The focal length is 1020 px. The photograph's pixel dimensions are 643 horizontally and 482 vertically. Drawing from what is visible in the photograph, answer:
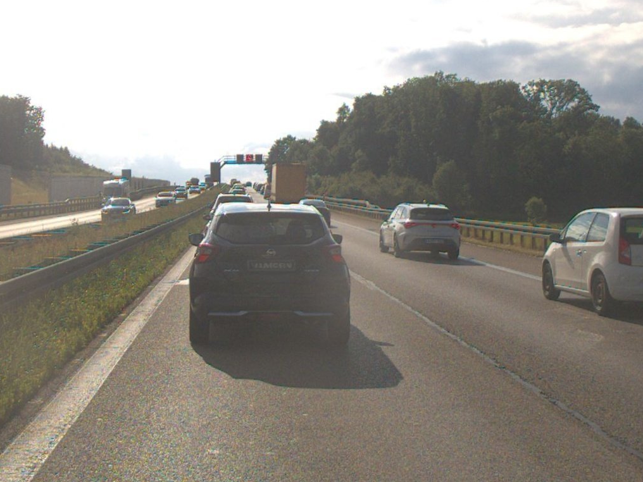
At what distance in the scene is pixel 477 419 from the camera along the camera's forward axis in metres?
7.39

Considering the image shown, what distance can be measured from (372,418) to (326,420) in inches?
14.1

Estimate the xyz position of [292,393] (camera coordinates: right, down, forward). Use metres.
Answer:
(-0.24, 1.16, 8.23)

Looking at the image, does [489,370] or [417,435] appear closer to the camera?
[417,435]

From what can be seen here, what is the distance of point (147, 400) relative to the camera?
25.6 feet

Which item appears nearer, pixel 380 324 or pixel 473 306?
pixel 380 324

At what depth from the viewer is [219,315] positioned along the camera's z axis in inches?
411

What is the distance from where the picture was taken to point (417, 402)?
7963mm

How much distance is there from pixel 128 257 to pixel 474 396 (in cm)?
1242

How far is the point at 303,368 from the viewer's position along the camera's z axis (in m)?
9.42

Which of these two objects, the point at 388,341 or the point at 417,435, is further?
the point at 388,341

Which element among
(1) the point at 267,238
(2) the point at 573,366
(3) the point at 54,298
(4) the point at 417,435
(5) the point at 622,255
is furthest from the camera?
(5) the point at 622,255

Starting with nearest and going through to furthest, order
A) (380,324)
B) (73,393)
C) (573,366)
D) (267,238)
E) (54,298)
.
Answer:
(73,393) < (573,366) < (267,238) < (54,298) < (380,324)

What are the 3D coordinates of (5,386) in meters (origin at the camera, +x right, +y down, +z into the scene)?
(-2.40, 1.05, 7.67)

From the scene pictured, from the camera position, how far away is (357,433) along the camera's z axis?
6.81 metres

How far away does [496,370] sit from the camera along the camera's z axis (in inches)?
370

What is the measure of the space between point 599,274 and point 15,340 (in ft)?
29.7

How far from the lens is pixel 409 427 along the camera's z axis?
707 cm

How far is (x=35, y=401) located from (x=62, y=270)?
4.64 metres

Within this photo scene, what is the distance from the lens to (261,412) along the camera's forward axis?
24.6 feet

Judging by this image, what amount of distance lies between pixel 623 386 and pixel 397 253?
20.2m

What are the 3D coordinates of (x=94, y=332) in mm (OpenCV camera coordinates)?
(-2537, 977, 11349)

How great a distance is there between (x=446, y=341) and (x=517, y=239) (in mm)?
25171
